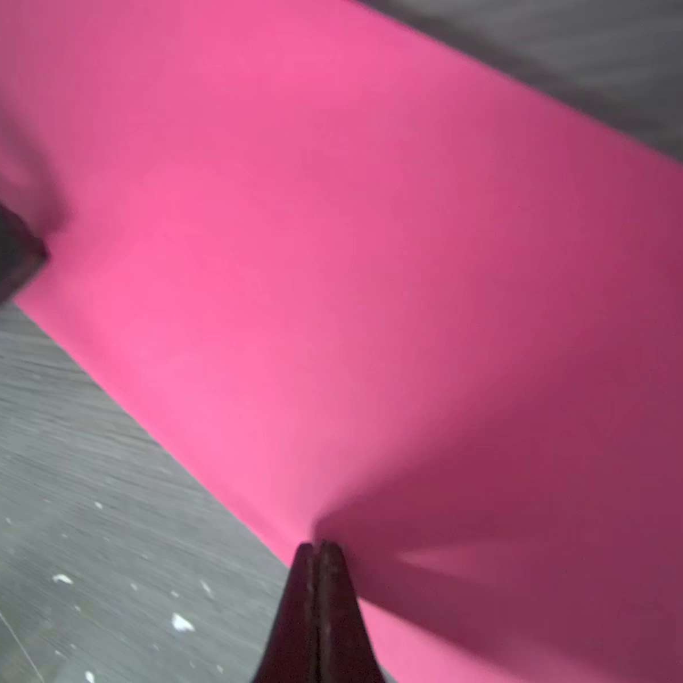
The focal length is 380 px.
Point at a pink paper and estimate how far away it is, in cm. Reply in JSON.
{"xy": [475, 347], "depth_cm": 6.4}
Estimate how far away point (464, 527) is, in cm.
7.6
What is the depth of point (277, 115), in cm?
6.1
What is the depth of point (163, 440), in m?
0.110
